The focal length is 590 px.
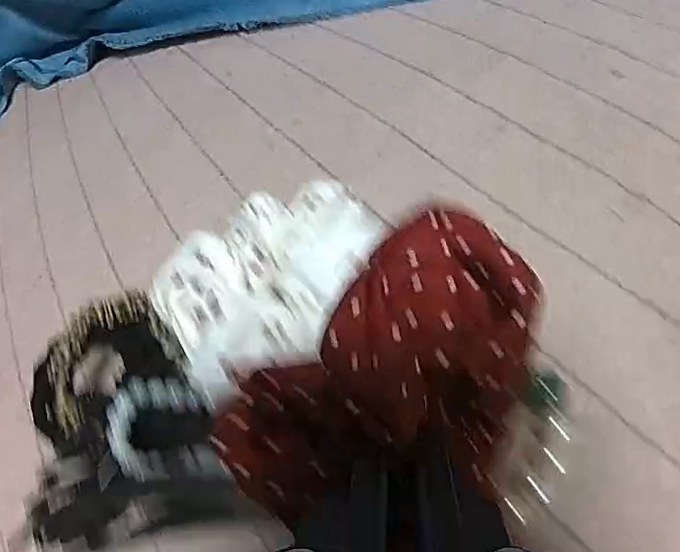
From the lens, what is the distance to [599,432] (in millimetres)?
146

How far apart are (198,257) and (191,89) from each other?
0.192 metres

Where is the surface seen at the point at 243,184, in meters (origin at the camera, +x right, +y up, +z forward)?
(-0.044, 0.042, 0.265)

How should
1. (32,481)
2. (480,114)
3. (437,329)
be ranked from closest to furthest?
1. (437,329)
2. (32,481)
3. (480,114)

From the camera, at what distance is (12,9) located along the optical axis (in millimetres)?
441

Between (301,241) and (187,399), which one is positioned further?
(301,241)

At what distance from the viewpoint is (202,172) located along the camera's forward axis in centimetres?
28.3

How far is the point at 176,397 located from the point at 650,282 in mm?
147

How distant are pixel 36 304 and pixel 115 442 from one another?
149 mm

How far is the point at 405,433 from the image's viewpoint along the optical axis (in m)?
0.112

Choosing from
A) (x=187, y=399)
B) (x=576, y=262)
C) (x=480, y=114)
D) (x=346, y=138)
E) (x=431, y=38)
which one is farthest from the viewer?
(x=431, y=38)

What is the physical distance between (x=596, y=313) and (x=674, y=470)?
55mm

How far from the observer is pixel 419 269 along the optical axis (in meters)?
0.121

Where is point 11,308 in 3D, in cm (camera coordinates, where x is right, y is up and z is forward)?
(-17.5, -1.6, 27.8)

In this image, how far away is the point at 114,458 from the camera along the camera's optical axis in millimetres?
155

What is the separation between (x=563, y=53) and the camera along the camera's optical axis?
0.808ft

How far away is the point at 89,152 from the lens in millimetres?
346

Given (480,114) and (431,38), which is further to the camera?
(431,38)

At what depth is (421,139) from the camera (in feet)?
0.792

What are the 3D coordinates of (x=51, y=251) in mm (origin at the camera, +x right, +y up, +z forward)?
(-157, 14, 294)

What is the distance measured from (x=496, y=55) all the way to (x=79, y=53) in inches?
15.40

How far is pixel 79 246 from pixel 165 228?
0.059 metres

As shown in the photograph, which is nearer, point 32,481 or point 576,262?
point 576,262
